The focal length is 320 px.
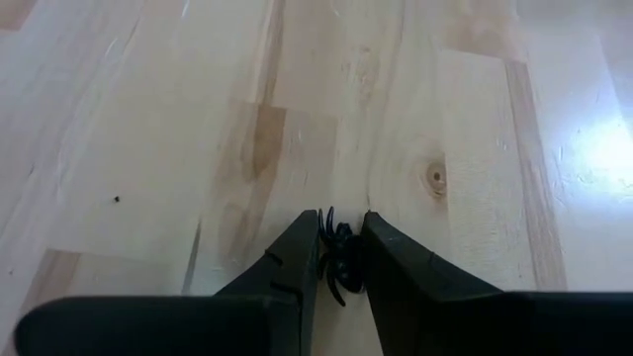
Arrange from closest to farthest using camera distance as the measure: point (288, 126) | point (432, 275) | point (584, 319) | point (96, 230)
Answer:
1. point (584, 319)
2. point (432, 275)
3. point (96, 230)
4. point (288, 126)

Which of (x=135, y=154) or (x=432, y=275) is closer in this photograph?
(x=432, y=275)

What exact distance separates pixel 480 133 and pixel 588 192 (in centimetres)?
4.9

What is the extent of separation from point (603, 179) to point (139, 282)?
0.18m

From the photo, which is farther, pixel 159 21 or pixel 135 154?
pixel 159 21

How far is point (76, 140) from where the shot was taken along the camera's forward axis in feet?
0.36

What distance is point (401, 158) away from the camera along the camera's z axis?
0.402 feet

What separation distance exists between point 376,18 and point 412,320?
13.2 centimetres

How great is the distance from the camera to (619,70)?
0.15m

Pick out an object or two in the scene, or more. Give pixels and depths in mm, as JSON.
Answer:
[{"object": "small black spider", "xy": [339, 266], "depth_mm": 101}, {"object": "wooden table", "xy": [148, 129], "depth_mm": 115}]

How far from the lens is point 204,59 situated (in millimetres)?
128

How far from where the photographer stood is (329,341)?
97mm

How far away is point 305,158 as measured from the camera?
0.386 feet

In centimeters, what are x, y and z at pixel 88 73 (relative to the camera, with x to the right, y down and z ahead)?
(-8.4, -3.8, 12.0)

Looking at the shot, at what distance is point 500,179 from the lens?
0.12 meters

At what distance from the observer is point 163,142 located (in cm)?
11.3

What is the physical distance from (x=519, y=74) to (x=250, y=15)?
12.5 cm

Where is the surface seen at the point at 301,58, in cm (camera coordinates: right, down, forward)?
(-0.5, -4.9, 13.4)
